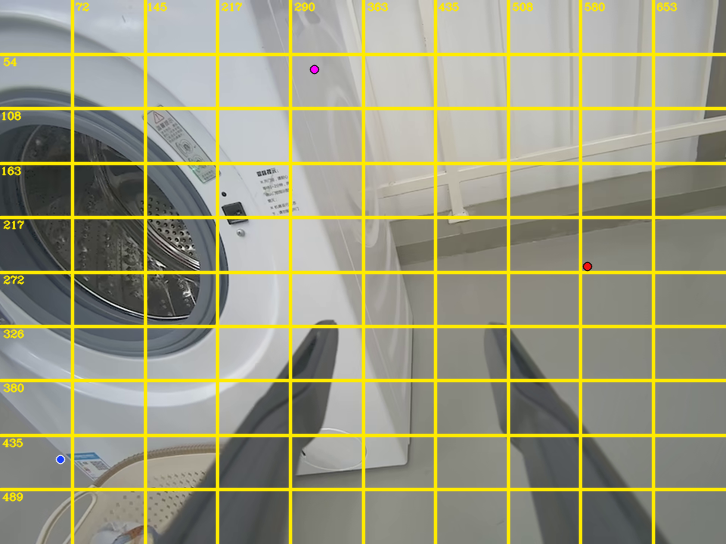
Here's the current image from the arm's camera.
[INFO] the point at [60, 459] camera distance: 82.5 cm
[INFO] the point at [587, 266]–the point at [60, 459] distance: 131.9 cm
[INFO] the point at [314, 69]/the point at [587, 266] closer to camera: the point at [314, 69]
